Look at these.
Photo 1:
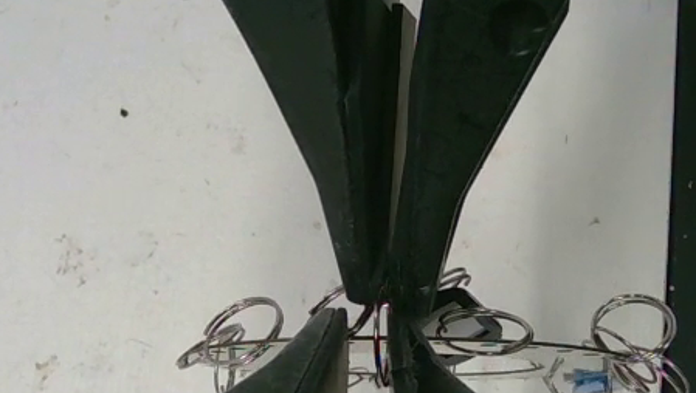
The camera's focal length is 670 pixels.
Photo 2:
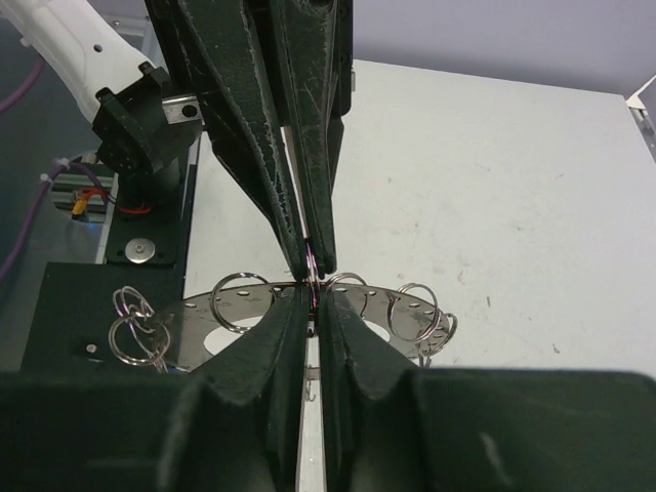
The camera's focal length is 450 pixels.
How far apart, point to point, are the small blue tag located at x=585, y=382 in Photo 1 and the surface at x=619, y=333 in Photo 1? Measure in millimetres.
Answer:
31 mm.
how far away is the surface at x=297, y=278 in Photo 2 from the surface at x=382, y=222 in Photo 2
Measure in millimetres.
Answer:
420 mm.
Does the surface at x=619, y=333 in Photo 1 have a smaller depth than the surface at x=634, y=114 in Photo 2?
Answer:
Yes.
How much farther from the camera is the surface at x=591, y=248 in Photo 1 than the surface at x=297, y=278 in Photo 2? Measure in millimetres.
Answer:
212 mm.
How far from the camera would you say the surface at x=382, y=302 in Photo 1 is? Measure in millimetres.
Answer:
149 mm.
